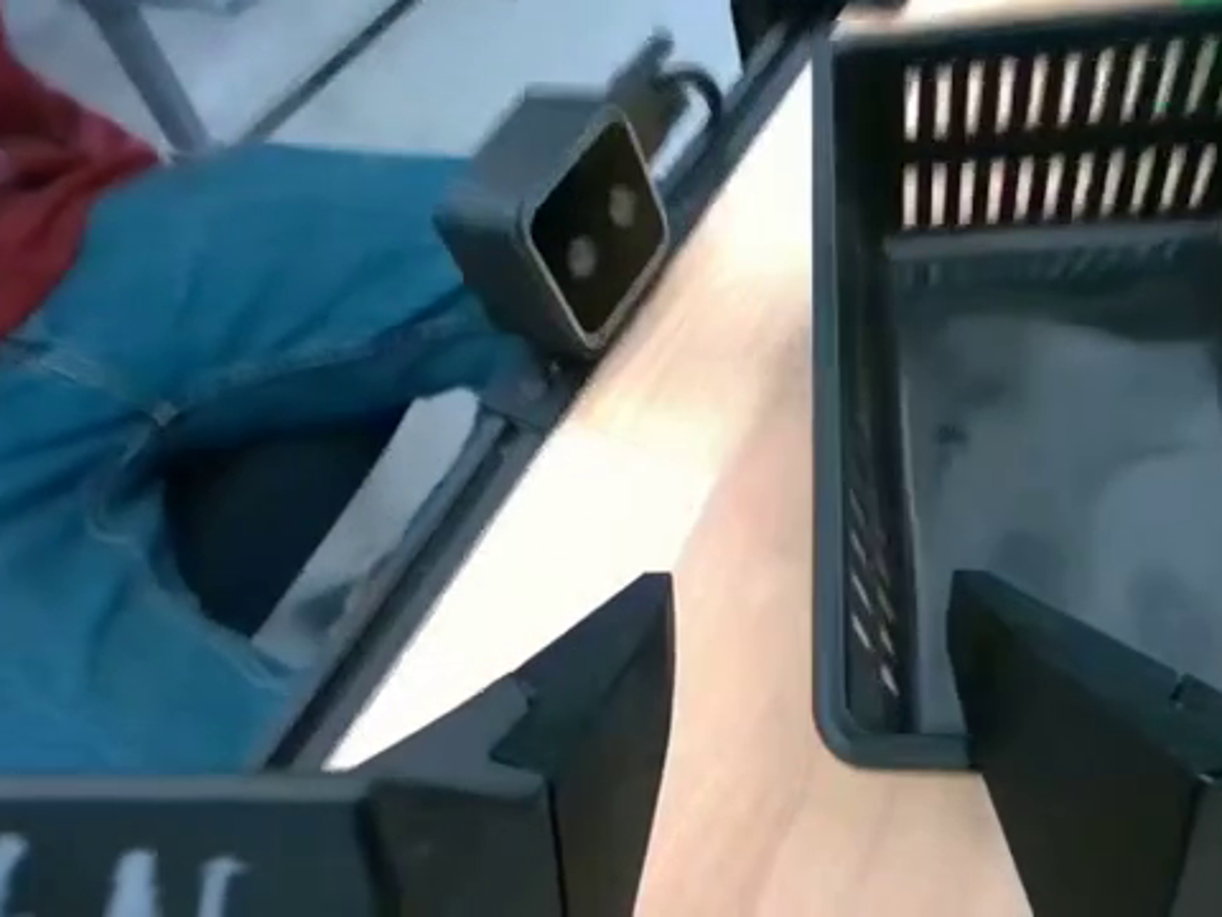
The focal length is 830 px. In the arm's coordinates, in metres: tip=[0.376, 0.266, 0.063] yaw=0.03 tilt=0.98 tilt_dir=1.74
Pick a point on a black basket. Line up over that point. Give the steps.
Black basket: at (1177, 329)
Where the gripper would land: (817, 620)
Offset right in the image ~ 0.084 m
Offset up in the image ~ 0.089 m
Image right, in the arm's axes = (cos(yaw), sin(yaw)) = (cos(0.03), sin(0.03)) = (1.000, 0.030)
Image up, in the arm's axes = (-sin(yaw), cos(yaw)) = (-0.030, 1.000)
Move = offset right * image right + offset up * image up = 0.084 * (1.000, 0.030) + 0.089 * (-0.030, 1.000) = (0.081, 0.092) m
Goal = tip + move = (0.376, 0.266) + (0.081, 0.092) = (0.457, 0.358) m
Length of the move = sqrt(0.081**2 + 0.092**2) = 0.123 m
Lined up before moving (within 0.02 m)? 0.123 >= 0.02, so no
